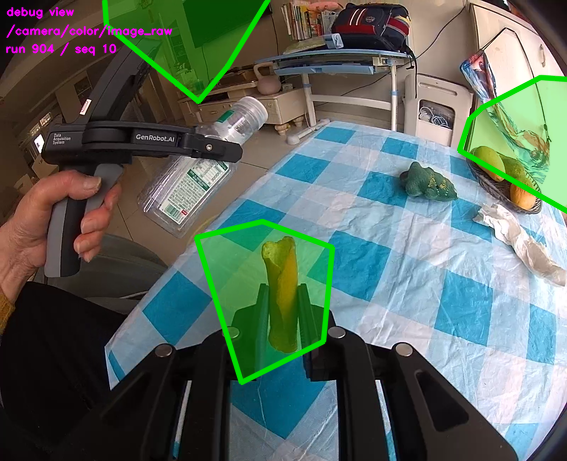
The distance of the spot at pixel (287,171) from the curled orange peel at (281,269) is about 0.203 m.
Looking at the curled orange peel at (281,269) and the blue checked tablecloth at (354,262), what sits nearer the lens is the curled orange peel.
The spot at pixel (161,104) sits 3.219 m from the camera.
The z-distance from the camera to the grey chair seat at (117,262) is 0.427 m.
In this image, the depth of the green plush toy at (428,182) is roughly 0.187 m.
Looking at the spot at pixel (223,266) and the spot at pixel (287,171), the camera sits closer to the spot at pixel (223,266).
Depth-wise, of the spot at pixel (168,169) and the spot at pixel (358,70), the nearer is the spot at pixel (168,169).
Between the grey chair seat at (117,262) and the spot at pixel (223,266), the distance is 0.433 m.
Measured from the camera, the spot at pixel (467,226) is 0.168 m away.
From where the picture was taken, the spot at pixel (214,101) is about 1.652 m away.
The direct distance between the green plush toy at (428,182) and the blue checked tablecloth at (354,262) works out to 0.124 m.
